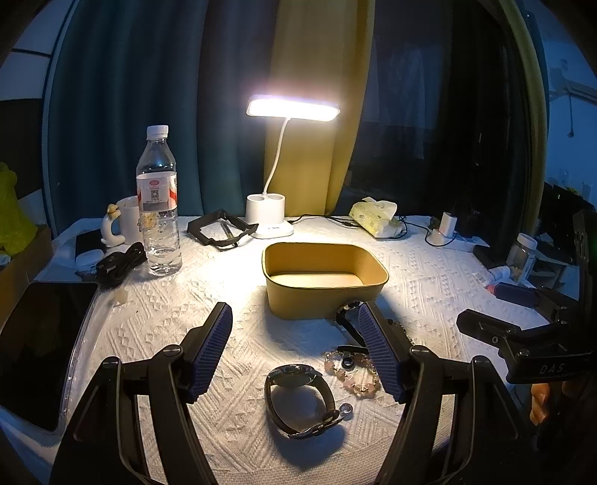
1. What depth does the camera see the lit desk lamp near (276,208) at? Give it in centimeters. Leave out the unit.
51.5
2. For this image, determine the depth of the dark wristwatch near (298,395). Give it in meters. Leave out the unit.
0.180
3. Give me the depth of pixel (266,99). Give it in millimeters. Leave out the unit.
286
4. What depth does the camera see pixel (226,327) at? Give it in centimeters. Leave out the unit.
10.5
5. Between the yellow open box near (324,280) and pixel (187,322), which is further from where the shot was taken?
yellow open box near (324,280)
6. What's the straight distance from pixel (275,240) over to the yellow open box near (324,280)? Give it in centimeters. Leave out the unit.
17.0
